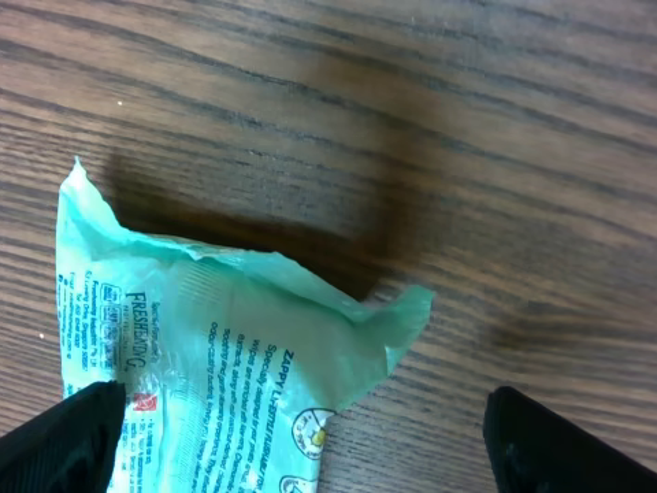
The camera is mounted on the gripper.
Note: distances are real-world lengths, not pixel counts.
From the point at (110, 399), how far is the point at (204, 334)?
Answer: 2.3cm
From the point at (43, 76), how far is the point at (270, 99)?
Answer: 5.4cm
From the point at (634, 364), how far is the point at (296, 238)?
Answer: 8.7cm
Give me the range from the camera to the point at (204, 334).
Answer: 9.4cm
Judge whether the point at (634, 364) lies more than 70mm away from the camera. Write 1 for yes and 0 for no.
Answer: 1
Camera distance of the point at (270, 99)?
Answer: 9.7cm
